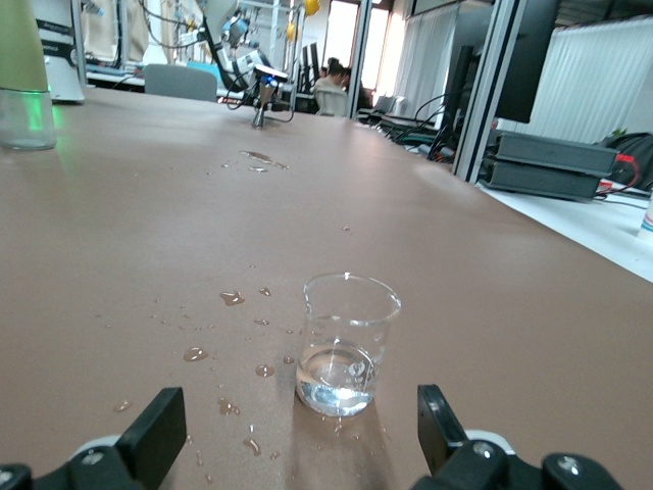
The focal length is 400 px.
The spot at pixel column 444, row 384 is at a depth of 242 millimeters.
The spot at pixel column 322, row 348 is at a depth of 197 millimeters.
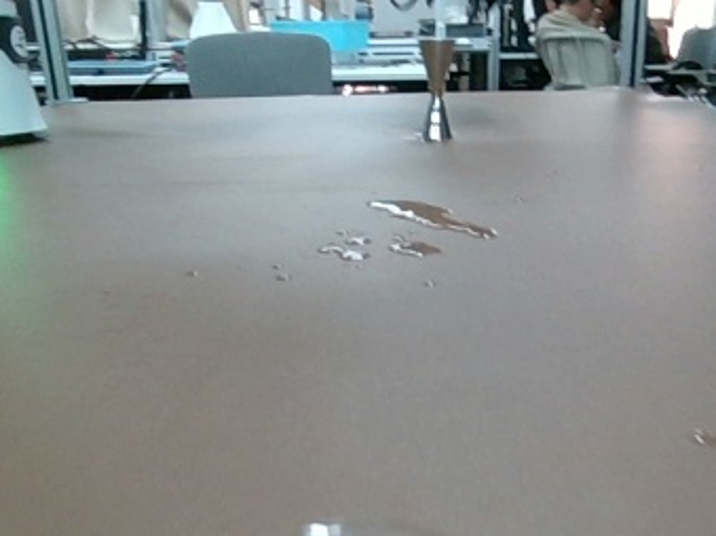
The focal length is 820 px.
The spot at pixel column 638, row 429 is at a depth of 281 millimeters.
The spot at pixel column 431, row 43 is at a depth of 947 millimeters.
